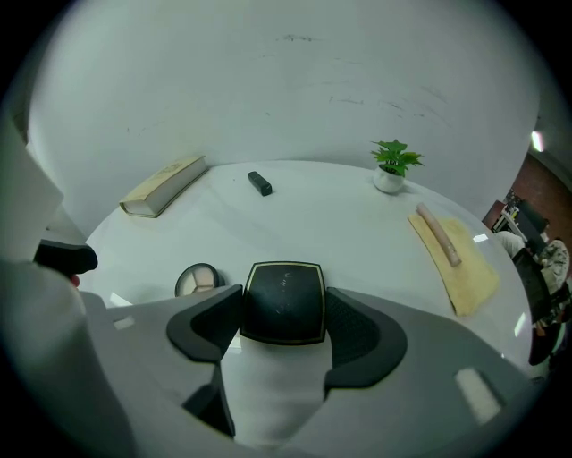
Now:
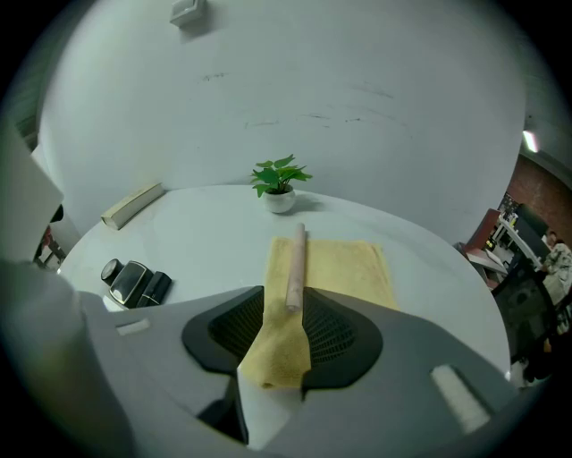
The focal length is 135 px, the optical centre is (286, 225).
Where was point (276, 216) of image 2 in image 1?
[386, 195]
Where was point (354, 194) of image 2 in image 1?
[408, 180]
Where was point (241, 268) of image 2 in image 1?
[407, 245]
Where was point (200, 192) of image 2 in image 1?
[269, 168]
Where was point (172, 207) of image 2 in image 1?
[241, 183]
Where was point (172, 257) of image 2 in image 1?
[317, 245]
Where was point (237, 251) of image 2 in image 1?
[390, 230]
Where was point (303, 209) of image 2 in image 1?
[401, 191]
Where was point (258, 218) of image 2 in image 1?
[376, 198]
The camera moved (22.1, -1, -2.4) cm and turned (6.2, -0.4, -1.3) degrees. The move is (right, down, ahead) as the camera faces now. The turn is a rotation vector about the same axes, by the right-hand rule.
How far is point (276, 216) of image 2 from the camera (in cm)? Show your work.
Same point in image 1: (386, 195)
Lens distortion: too large to triangulate
Estimated depth ~ 25.4 cm
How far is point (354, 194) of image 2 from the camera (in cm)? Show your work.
Same point in image 1: (408, 180)
Lens distortion: too large to triangulate
Estimated depth ~ 41.4 cm
